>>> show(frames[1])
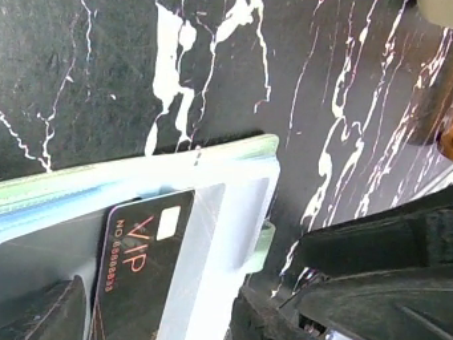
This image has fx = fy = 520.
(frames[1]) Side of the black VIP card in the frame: left.
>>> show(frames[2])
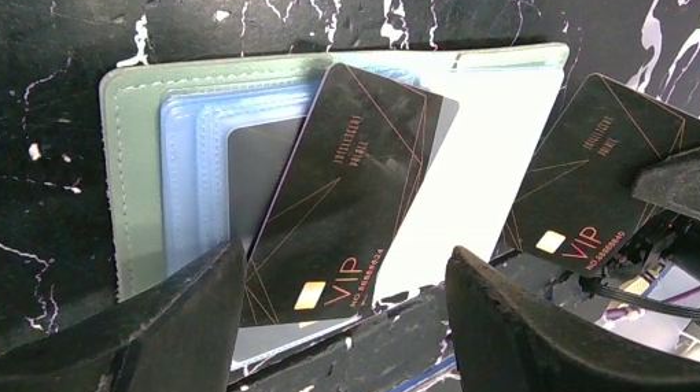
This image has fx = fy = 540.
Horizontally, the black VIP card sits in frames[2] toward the right.
